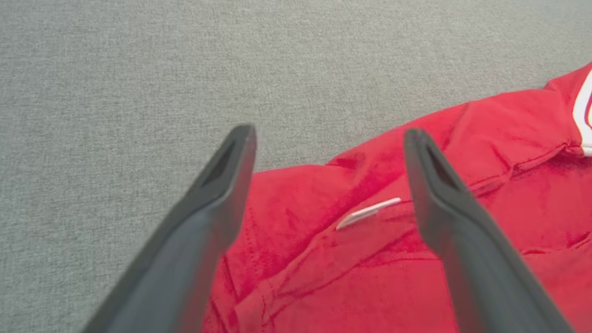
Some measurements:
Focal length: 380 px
the spot at pixel x=180, y=103 observed depth (centimeters): 24.9
the spot at pixel x=240, y=257 observed depth (centimeters): 19.5
the spot at pixel x=37, y=246 observed depth (centimeters): 19.7
